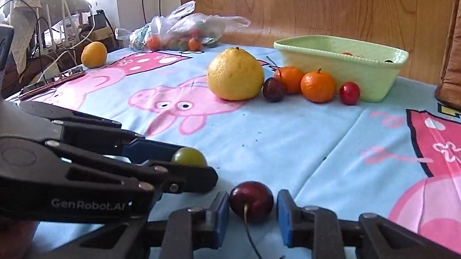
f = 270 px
To get the big yellow fruit at x=235, y=75 over to the green basket at x=375, y=70, would it have to go right or left in the image?

right

Considering only width, is the big yellow fruit at x=235, y=75 narrow enough to pass between fingers opened to 25 millimetres? Return a boolean.

false

